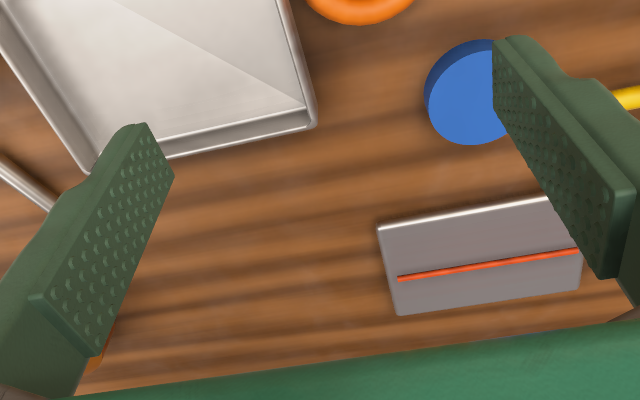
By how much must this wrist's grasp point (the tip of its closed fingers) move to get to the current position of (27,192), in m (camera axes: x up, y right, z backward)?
(-0.020, -0.233, -0.227)

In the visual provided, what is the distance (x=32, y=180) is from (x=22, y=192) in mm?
12

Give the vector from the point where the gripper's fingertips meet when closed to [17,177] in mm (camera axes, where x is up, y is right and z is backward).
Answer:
(-8, -237, -221)

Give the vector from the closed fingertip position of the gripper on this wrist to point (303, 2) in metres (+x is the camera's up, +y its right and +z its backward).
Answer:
(0.099, -0.010, -0.151)

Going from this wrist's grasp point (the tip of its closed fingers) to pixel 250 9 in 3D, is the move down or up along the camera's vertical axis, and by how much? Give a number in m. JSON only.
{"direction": "up", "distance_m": 0.093}

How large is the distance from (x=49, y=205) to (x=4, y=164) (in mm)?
45

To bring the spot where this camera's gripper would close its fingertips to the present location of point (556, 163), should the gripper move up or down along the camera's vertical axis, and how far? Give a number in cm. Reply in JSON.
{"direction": "down", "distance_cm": 1.8}

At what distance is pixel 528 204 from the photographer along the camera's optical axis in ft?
1.254

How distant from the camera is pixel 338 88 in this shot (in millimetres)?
331

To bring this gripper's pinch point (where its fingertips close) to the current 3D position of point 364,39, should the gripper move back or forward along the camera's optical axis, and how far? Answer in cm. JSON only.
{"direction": "forward", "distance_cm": 16.5}

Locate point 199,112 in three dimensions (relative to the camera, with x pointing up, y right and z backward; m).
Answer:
(0.063, -0.087, -0.337)

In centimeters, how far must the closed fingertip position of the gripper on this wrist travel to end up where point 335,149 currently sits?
22.0

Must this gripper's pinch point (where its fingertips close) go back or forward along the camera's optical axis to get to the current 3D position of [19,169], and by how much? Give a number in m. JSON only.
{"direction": "forward", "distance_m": 0.224}

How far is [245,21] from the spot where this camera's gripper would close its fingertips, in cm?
18.2

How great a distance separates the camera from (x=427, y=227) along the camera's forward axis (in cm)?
39.8

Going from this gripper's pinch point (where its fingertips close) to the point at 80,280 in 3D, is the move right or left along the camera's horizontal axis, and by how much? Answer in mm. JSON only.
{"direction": "left", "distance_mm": 52}

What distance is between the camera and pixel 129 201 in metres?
0.127

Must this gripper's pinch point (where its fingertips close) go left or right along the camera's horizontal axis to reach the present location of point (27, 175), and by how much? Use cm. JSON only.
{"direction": "left", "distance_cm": 23.4}

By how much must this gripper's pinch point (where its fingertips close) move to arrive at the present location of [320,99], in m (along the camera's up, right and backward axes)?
(0.047, 0.001, -0.193)
